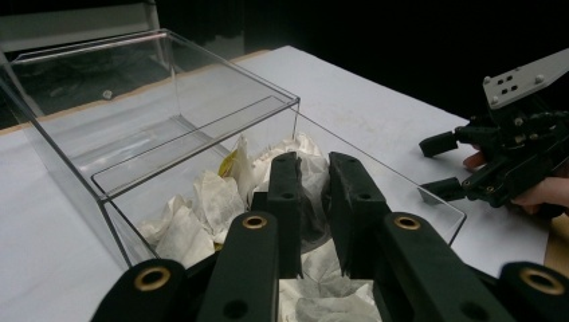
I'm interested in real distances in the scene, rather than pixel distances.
How far is pixel (x=74, y=218) away from pixel (x=387, y=160)?
I get 33.7 centimeters.
Tell me which of pixel (x=20, y=259) and pixel (x=287, y=78) sits nearer to the lens.
Pixel (x=20, y=259) is in front.
Is distance camera to pixel (x=274, y=26) smaller than 80 centimeters? Write 1 for yes and 0 for no.
0
How far is it from pixel (x=219, y=46) over to pixel (x=287, y=78)?
Close to 188.3 centimeters.
Are the camera and pixel (x=168, y=266) less than 4 centimeters apart? Write 1 for yes and 0 for no.
0
What's the z-distance of pixel (x=74, y=218) from the camera?
About 25.5 centimeters.
At what distance from the camera does pixel (x=219, y=46) appear?
Maybe 217.6 centimeters.
For this image, determine the depth of pixel (x=387, y=160).
Roughly 36.6 centimeters from the viewpoint.
